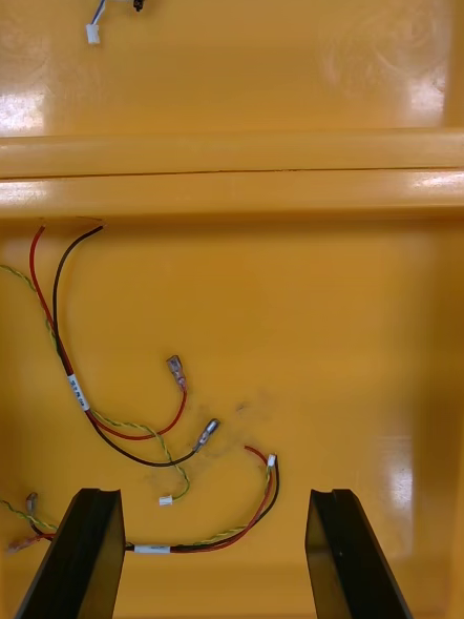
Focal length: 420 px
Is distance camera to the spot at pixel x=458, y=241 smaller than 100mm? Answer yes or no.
no
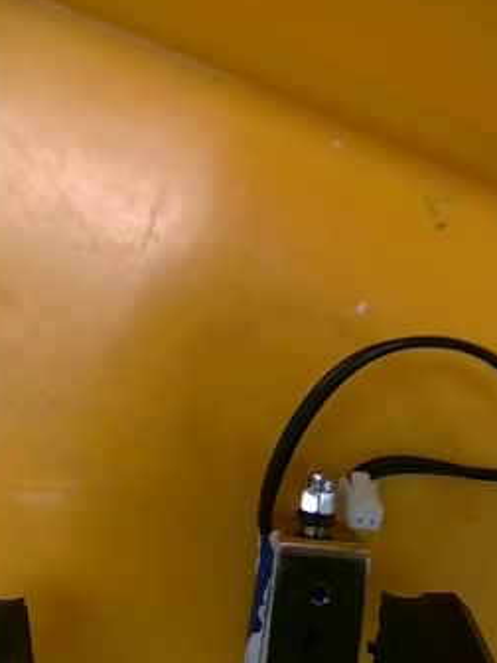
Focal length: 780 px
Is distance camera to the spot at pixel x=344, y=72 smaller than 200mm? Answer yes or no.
yes
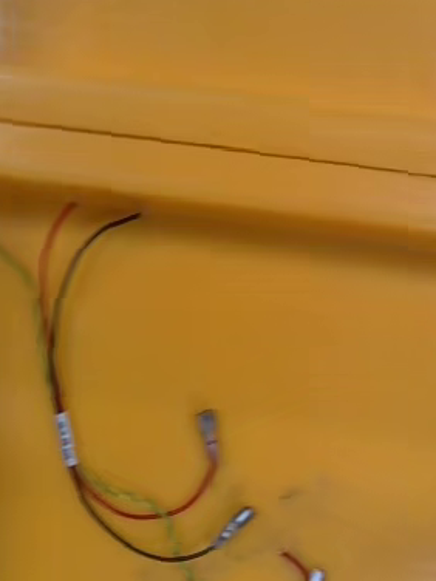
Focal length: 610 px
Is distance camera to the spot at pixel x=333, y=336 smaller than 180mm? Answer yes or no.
no
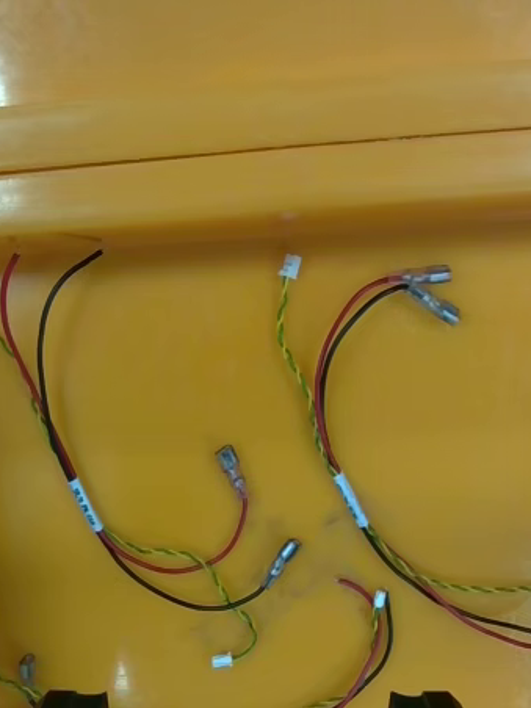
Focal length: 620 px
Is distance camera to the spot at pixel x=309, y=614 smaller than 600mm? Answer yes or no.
yes
